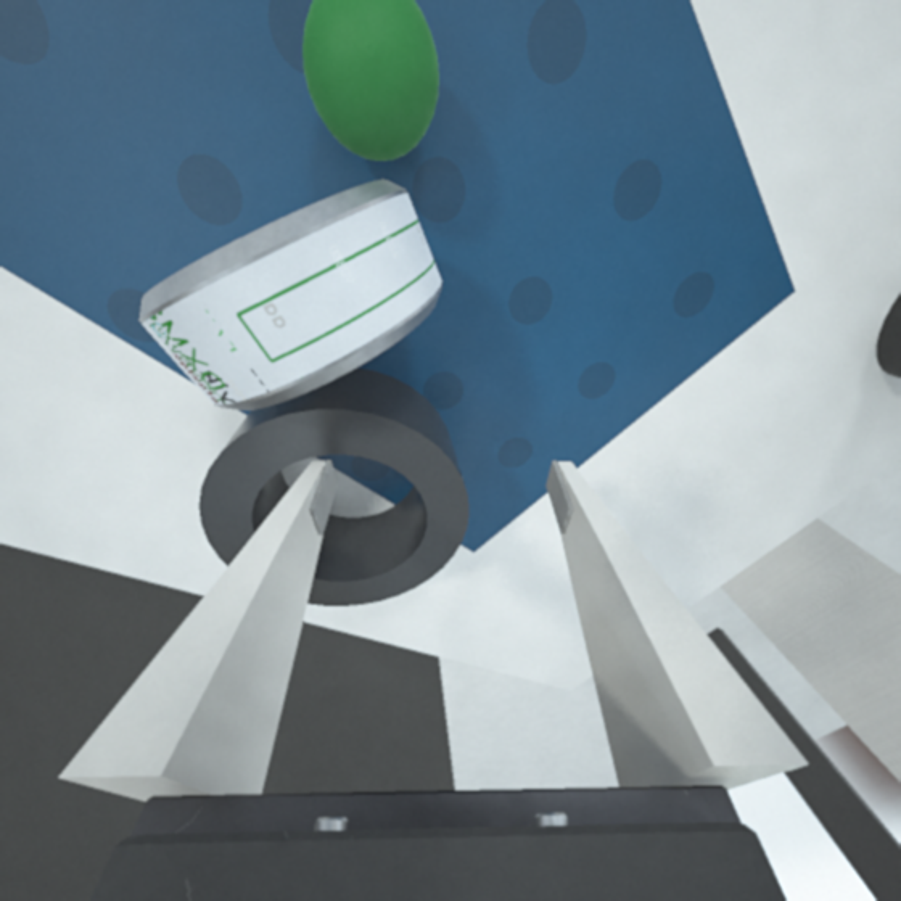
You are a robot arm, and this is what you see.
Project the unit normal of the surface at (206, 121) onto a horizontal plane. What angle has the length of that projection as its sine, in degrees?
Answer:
0
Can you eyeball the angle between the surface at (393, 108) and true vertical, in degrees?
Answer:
54
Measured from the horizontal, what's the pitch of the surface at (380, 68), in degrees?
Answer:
10
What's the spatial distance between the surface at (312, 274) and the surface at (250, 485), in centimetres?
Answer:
10
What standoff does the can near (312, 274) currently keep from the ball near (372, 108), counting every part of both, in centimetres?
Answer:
1
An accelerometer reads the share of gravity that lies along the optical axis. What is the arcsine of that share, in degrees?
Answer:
57
